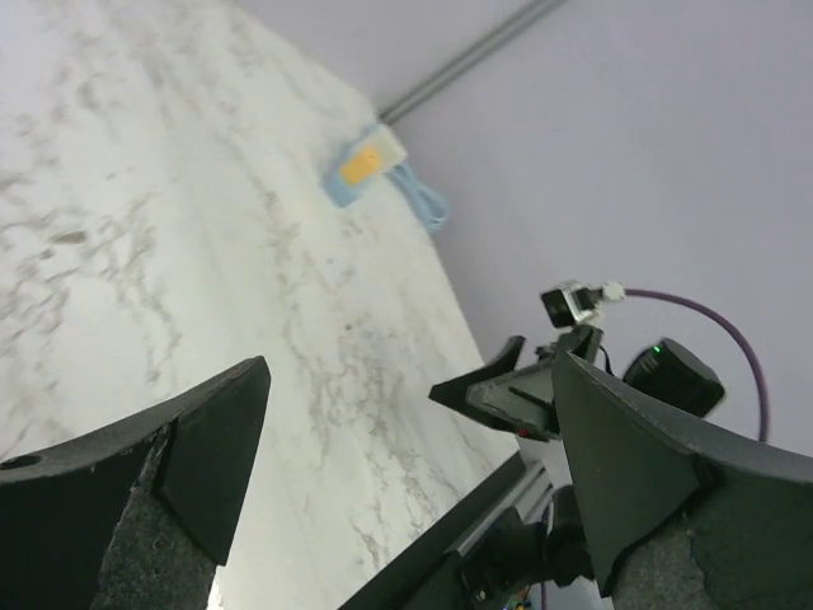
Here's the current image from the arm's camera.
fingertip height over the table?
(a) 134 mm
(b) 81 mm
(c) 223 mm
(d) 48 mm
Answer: c
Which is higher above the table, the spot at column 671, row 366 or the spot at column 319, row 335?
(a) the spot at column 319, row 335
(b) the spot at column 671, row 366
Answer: b
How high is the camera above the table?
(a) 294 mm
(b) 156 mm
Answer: a
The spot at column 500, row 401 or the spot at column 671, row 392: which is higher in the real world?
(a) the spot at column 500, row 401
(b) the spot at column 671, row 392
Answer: b
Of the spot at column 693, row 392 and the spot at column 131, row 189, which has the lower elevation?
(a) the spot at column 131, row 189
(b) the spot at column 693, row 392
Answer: a
